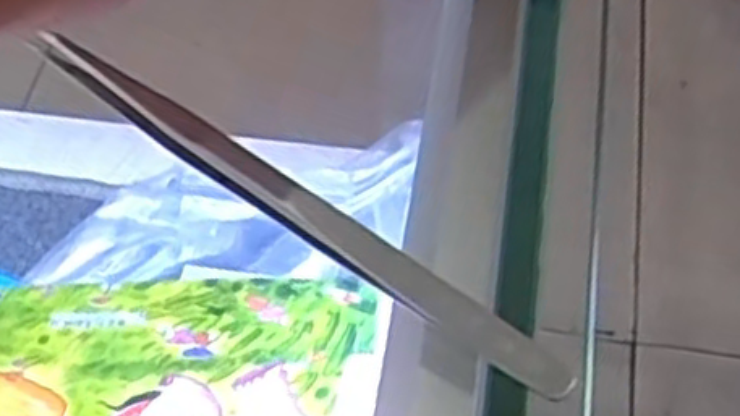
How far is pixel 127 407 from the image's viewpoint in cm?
33.3

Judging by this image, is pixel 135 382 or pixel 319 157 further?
pixel 319 157

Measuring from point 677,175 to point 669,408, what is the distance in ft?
1.000

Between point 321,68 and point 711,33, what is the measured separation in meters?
0.992

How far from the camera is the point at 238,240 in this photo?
0.488 meters

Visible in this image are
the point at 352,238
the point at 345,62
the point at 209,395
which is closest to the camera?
the point at 352,238

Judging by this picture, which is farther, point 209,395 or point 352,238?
point 209,395

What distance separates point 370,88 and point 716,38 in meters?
0.980

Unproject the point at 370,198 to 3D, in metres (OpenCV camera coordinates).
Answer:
(0.000, -0.005, 0.506)

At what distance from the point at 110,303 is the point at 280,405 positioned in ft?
0.243

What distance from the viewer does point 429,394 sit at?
195 mm

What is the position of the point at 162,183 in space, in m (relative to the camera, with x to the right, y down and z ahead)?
(-0.103, -0.012, 0.525)

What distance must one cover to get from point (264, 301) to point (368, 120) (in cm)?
22.3

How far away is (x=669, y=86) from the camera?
1.442 metres

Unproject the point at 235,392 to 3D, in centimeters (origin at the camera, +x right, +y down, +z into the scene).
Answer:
(-4.2, 5.8, 33.2)

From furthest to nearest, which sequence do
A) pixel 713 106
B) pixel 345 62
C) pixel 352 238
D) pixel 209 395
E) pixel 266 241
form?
pixel 713 106
pixel 345 62
pixel 266 241
pixel 209 395
pixel 352 238

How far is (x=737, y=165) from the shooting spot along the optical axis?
134.7cm

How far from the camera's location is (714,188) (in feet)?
4.279

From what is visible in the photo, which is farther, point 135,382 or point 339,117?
point 339,117

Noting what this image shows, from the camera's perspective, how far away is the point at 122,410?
33.2cm

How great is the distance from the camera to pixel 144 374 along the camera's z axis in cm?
34.0

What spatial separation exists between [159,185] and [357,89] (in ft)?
0.372

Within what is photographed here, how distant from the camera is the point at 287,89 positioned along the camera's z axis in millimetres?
549
